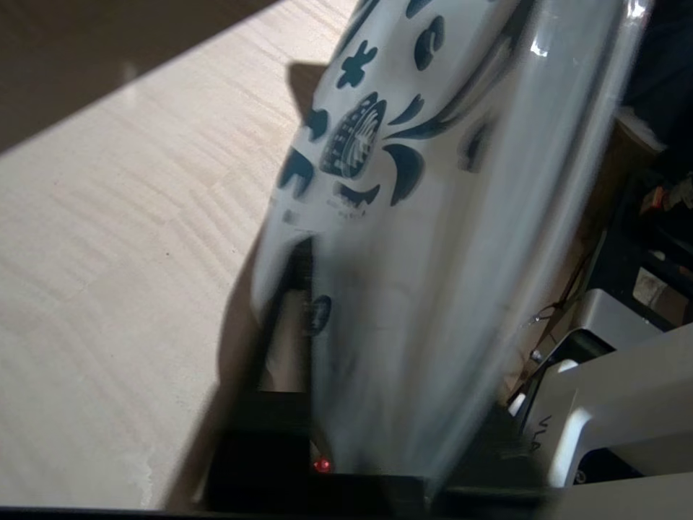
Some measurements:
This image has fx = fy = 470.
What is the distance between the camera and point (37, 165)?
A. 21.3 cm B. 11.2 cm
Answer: A
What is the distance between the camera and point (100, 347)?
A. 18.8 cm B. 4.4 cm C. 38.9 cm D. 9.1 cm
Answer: A
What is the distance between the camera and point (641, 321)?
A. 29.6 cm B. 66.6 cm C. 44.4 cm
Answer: C
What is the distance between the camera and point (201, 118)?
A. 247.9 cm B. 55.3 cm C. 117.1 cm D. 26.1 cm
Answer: D
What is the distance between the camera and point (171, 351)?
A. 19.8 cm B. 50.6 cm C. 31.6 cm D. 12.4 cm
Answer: A
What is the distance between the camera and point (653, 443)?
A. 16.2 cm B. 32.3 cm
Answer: B
